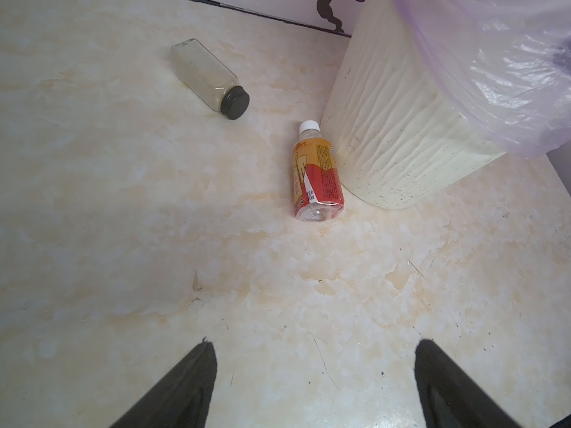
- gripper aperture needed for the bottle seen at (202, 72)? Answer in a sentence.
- Width-wise, the bottle seen at (202, 72) comes in at 2.0 inches.
